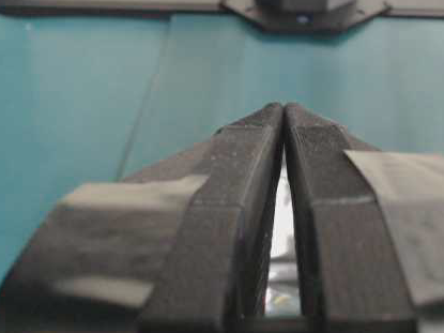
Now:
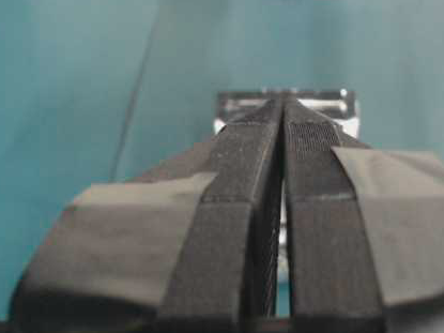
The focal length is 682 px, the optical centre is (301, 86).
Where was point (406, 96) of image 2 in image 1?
[401, 143]
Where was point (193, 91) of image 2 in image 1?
[191, 134]
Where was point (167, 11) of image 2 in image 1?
[168, 60]
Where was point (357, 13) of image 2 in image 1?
[354, 66]
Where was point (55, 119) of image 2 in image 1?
[52, 157]
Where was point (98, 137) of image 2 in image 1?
[95, 175]
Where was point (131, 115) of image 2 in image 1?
[128, 154]
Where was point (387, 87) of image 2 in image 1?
[383, 133]
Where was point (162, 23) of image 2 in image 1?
[162, 71]
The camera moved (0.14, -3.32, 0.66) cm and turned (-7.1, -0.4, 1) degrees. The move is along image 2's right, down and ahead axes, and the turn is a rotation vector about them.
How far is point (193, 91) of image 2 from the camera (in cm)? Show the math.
Match in image 1: (191, 134)
Lens distortion: small
With the camera's turn undone = (191, 134) rotated by (7.1, 0.4, -1) degrees = (196, 51)
Shift in y = 51 − 91 = -40 px
Pixels from centre = 51 − 86 = -35 px
Depth = (focal length × move down − pixels from centre × move ahead) / shift = (682 × (-3.32) − (-35) × 0.66) / (-40) = (-2264.24 − (-23.1)) / (-40) = -2241.14 / (-40) = 56.0 cm
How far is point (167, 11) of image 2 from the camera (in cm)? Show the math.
Match in image 1: (168, 60)
Lens distortion: small
With the camera's turn undone = (168, 60) rotated by (7.1, 0.4, -1) degrees = (170, -23)
Shift in y = -23 − 11 = -34 px
Pixels from centre = -23 − 86 = -109 px
Depth = (focal length × move down − pixels from centre × move ahead) / shift = (682 × (-3.32) − (-109) × 0.66) / (-34) = (-2264.24 − (-71.94)) / (-34) = -2192.3 / (-34) = 64.5 cm
